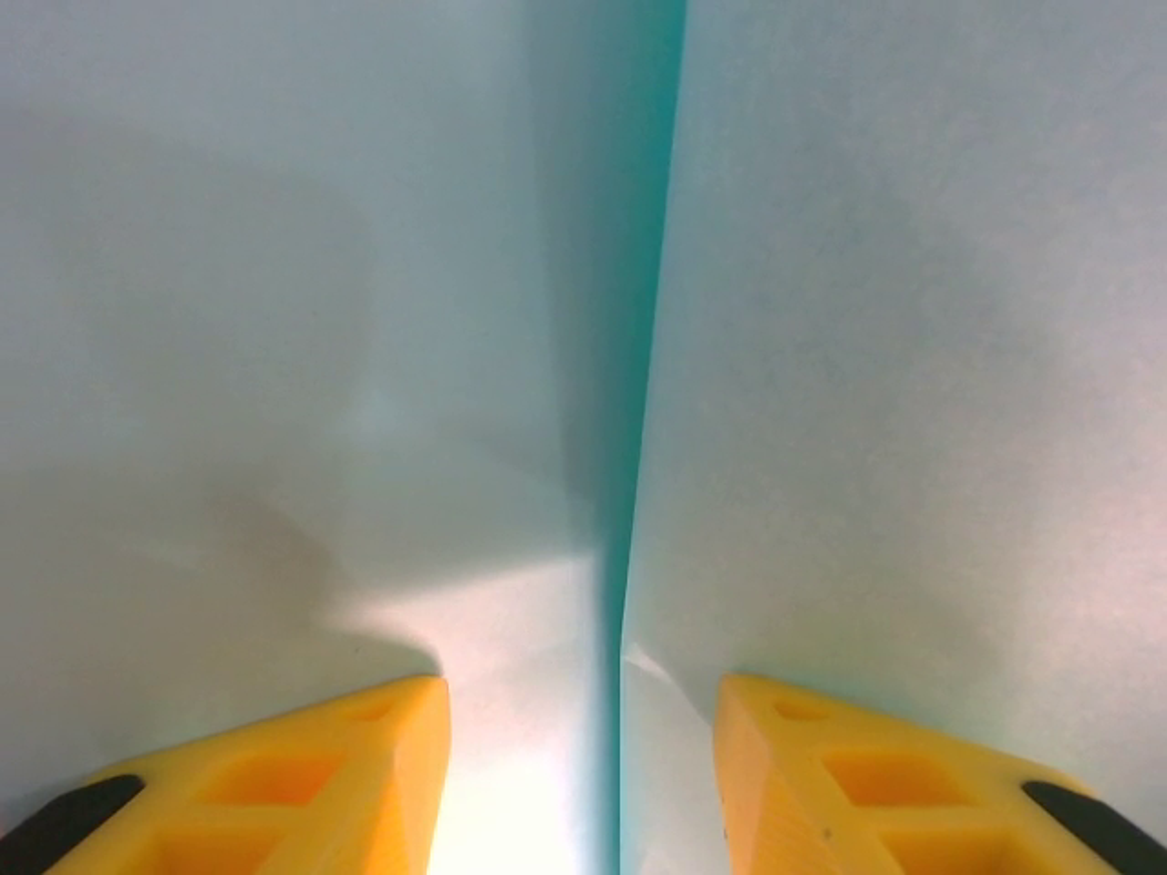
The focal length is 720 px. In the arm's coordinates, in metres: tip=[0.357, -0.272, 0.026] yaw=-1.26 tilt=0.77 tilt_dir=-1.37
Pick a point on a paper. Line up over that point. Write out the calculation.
Paper: pixel (876, 365)
Going straight down, the gripper lands at: (542, 674)
Offset right in the picture ≈ 0.021 m
Offset up in the picture ≈ 0.049 m
Picture right, in the arm's axes = (cos(yaw), sin(yaw)) = (cos(-1.26), sin(-1.26)) = (0.306, -0.952)
Picture up, in the arm's axes = (-sin(yaw), cos(yaw)) = (0.952, 0.306)
Move = offset right · picture right + offset up · picture up = 0.021 · (0.306, -0.952) + 0.049 · (0.952, 0.306) = (0.053, -0.005) m
Goal = tip + move = (0.357, -0.272) + (0.053, -0.005) = (0.410, -0.277) m
Distance to move = √(0.053² + (-0.005)²) = 0.053 m
Lined up before moving (within 0.02 m)? 0.053 ≥ 0.02, so no
